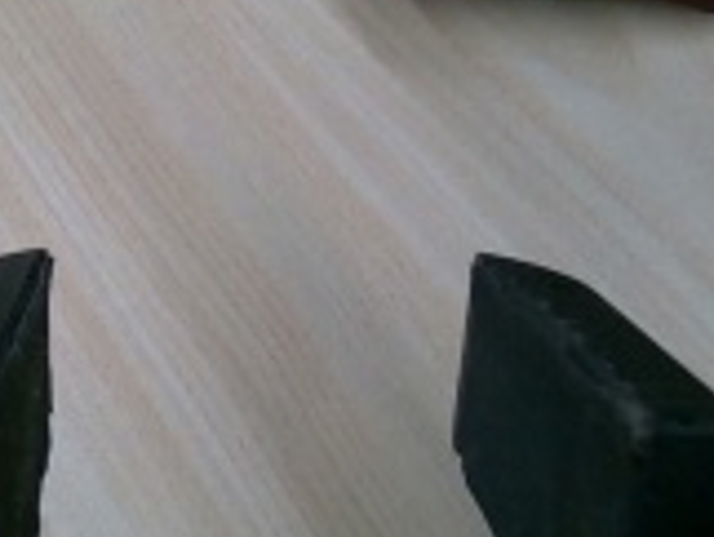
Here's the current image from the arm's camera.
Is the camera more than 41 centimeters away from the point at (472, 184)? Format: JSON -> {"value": false}
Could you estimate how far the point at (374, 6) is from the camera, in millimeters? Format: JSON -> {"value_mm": 191}
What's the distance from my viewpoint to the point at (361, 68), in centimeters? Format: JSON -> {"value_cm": 19}
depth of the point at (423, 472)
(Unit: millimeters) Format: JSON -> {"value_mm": 172}
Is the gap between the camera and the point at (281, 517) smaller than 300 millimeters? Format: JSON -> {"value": true}
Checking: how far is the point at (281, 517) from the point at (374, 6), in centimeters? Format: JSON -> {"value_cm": 10}
